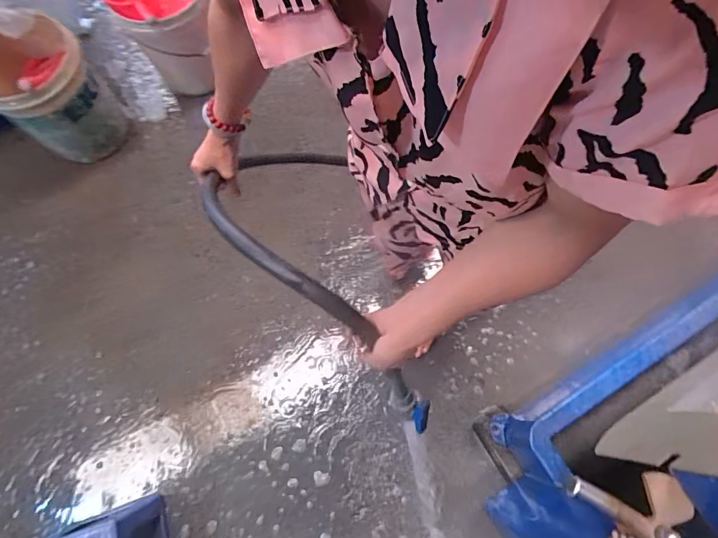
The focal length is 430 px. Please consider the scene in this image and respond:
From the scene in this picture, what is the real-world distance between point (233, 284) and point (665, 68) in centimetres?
137.9

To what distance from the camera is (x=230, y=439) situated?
1.240 meters

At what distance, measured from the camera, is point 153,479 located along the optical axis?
3.874ft

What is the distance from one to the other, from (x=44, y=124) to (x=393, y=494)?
60.78 inches

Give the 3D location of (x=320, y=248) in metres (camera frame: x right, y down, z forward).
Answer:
(-0.120, -0.065, 1.416)

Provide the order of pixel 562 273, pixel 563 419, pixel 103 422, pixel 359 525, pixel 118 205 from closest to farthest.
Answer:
1. pixel 562 273
2. pixel 563 419
3. pixel 359 525
4. pixel 103 422
5. pixel 118 205

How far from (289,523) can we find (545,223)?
1.136 m

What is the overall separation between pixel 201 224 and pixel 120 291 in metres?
0.350

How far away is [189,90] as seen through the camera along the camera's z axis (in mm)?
1597

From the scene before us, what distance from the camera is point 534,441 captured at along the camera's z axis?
930 millimetres

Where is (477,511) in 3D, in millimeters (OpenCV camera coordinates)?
(320, 649, 1153)

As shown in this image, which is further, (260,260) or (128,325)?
(128,325)

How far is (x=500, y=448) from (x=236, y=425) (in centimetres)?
72.7

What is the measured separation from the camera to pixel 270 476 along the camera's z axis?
1.212m

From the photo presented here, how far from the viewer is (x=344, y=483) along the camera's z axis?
119.4cm

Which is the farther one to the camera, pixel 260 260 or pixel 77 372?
pixel 77 372

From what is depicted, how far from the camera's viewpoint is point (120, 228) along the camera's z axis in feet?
5.214

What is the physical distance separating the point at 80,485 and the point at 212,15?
1245 millimetres

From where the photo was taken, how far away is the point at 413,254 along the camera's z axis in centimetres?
85.2

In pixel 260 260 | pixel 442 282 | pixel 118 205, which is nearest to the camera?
pixel 442 282

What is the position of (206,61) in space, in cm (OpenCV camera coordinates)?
(-53.7, -73.5, 156.7)

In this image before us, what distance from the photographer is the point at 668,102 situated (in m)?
0.148

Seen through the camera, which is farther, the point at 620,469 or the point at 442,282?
the point at 620,469
